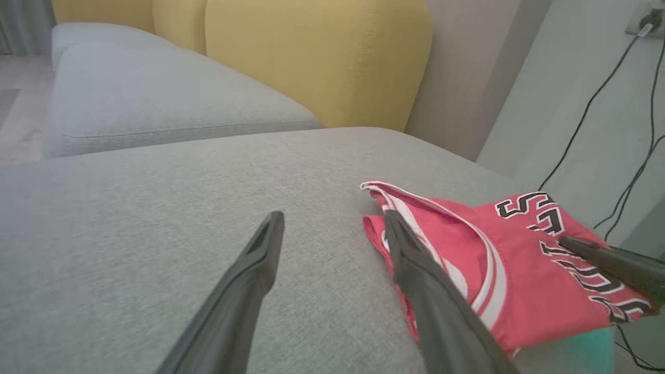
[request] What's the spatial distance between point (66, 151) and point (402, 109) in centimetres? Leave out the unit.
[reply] 79.4
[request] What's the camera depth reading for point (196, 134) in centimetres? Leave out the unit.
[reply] 48.4
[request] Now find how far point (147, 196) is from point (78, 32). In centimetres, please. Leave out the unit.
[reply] 169.3
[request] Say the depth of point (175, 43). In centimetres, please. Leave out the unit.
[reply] 159.3
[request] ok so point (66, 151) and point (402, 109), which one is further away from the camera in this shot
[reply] point (402, 109)
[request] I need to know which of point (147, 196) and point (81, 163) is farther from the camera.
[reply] point (81, 163)
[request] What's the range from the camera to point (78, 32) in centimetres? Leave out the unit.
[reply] 117.6
